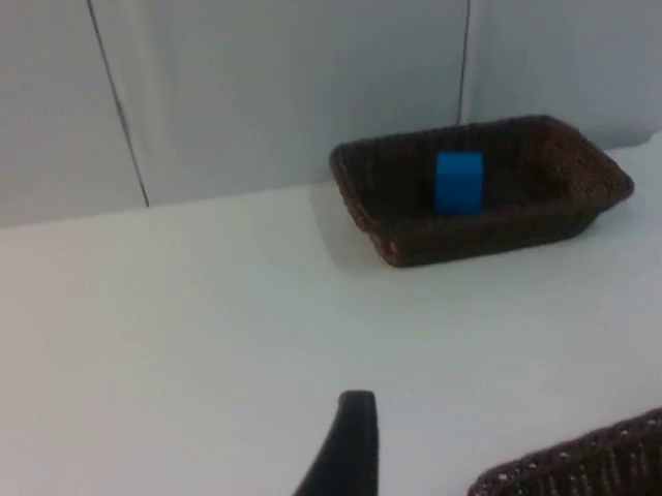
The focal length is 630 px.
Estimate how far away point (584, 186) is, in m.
0.704
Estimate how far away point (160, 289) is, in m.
0.657
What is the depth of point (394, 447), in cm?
49.5
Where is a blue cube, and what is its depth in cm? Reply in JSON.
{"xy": [458, 180], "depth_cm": 68.2}
